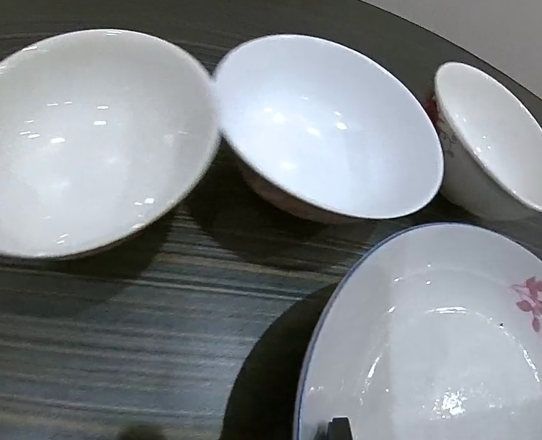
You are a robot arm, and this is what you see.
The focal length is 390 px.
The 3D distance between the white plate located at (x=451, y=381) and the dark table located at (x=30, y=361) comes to 0.18 m.
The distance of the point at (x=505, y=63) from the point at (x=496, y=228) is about 0.49 m.
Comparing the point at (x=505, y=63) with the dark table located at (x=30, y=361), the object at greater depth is the point at (x=505, y=63).
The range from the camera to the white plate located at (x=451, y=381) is 0.15 m.
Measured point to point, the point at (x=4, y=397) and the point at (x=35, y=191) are 0.09 m apart.
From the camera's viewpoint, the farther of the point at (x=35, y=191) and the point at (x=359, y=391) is the point at (x=35, y=191).
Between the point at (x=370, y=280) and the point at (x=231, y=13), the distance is 0.24 m.
